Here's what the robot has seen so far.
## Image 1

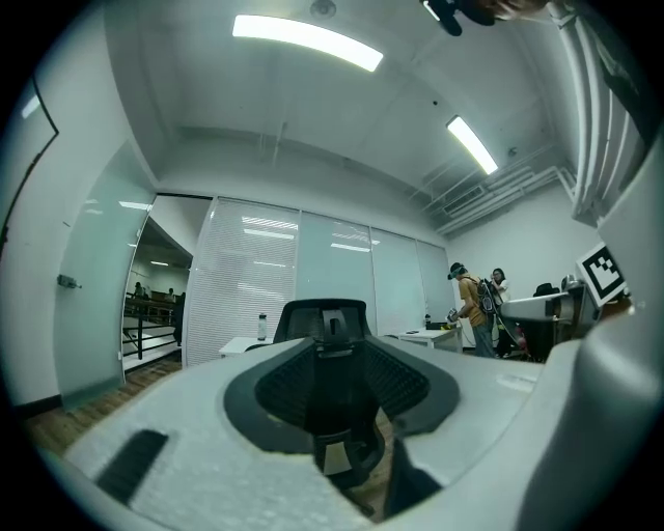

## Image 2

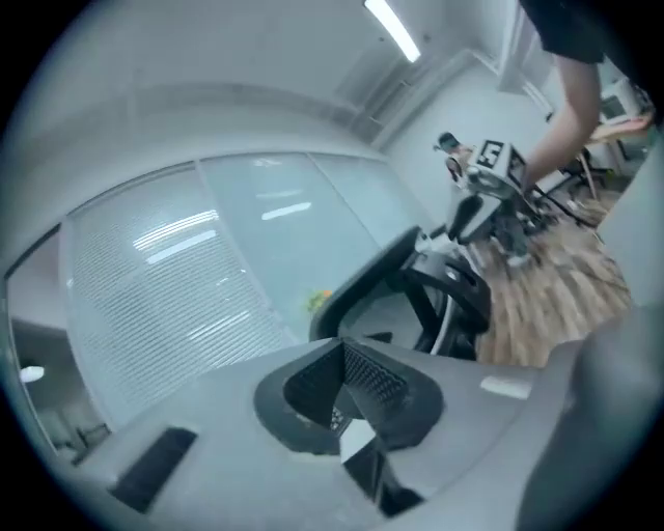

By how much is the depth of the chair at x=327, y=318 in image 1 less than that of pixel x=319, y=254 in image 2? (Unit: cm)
65cm
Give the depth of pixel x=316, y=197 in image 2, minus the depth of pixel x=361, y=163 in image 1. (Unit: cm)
-123cm
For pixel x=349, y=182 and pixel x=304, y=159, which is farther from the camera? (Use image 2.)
pixel x=349, y=182
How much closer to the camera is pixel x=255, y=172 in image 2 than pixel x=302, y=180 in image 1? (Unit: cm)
108cm
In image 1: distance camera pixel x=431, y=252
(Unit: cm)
286cm
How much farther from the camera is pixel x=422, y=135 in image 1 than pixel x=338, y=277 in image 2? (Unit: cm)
69cm
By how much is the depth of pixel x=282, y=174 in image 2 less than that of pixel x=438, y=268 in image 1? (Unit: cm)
165cm
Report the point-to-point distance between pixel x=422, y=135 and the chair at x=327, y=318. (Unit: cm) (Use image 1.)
284cm
